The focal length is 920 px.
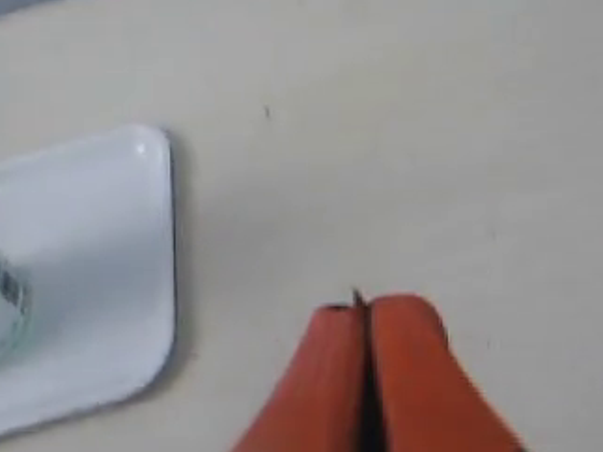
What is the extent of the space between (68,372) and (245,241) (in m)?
0.128

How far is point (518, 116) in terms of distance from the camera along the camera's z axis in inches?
23.25

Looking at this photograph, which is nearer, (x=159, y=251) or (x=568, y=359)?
(x=568, y=359)

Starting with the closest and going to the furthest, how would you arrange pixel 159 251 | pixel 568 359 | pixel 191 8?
pixel 568 359
pixel 159 251
pixel 191 8

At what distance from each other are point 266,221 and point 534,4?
250 mm

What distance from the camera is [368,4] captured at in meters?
0.687

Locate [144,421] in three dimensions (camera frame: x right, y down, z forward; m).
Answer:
(-0.087, 0.108, 0.540)

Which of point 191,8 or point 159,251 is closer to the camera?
point 159,251

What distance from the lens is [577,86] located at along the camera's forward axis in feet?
1.944

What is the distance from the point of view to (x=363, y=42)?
0.666 m

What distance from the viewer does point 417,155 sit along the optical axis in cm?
59.5

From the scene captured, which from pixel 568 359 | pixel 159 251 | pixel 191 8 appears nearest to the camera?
pixel 568 359

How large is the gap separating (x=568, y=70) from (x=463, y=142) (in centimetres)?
9.1

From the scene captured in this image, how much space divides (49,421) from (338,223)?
20.1 centimetres

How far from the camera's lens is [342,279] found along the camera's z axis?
0.558 meters

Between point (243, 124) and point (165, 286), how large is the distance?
134 millimetres

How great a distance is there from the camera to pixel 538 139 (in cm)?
57.8

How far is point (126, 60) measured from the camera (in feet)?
2.364

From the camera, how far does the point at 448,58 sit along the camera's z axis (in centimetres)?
63.5

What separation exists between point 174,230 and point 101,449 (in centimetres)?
14.1

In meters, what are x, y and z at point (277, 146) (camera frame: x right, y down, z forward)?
(-0.017, -0.054, 0.629)

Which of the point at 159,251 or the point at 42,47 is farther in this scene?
the point at 42,47

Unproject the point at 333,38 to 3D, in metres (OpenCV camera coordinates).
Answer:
(0.023, -0.140, 0.676)
